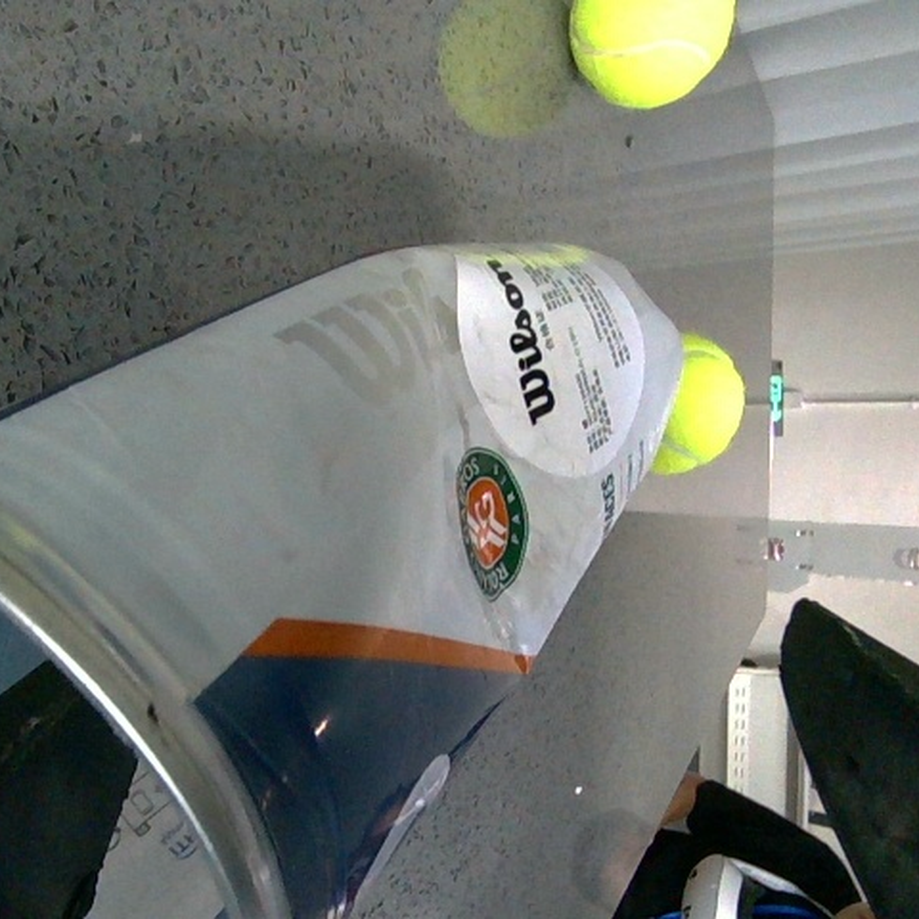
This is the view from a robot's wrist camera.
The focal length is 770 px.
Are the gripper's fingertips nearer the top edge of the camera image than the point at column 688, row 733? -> yes
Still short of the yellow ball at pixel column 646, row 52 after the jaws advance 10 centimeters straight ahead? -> yes
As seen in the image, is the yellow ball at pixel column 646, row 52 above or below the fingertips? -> above
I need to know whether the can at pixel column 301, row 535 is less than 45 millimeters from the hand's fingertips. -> yes
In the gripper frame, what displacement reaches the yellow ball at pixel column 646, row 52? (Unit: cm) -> 9.4 centimeters right / 6.3 centimeters up / 27.1 centimeters forward
